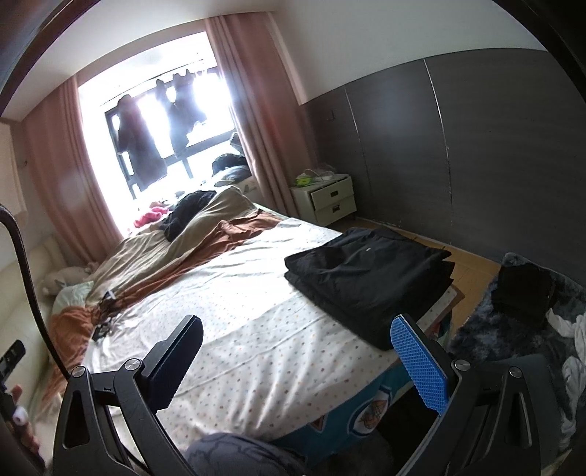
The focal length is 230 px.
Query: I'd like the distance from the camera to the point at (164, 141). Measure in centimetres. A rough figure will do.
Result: approx. 196 cm
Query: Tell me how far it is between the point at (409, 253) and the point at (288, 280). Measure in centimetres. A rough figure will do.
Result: approx. 35 cm
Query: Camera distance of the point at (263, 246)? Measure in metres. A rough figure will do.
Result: approx. 0.94 m
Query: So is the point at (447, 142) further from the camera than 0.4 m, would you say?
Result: yes
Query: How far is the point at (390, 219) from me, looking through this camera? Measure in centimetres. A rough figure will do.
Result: approx. 159 cm
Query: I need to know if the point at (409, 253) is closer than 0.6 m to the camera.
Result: yes
